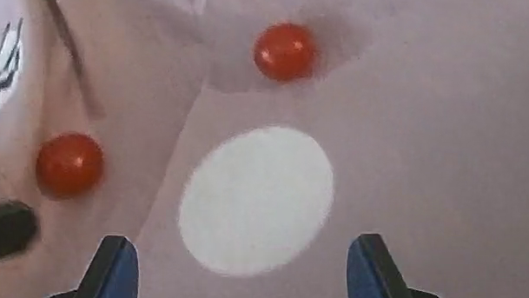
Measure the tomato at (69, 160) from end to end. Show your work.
Physical span ≈ 3.1 cm
Opposite edges: (69, 133), (69, 196)
Span in the image = 196 - 133 = 63 px
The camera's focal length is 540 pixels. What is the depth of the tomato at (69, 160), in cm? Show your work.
Depth = focal length · physical span / span in the image = 540 · 3.1 / 63 = 26.6 cm
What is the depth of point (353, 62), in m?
0.24
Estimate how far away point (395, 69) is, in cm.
23.1
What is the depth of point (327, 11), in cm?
25.5
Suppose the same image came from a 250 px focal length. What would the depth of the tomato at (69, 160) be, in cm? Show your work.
Depth = focal length · physical span / span in the image = 250 · 3.1 / 63 = 12.3 cm
